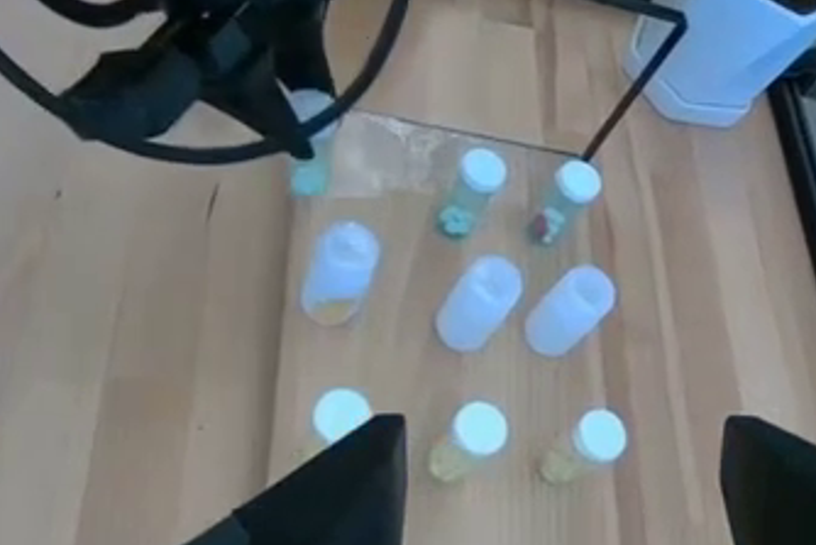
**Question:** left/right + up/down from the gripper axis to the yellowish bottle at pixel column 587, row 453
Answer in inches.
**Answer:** right 1.6 in; down 5.9 in

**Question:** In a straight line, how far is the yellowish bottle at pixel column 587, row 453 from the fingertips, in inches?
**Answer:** ~11.8 in

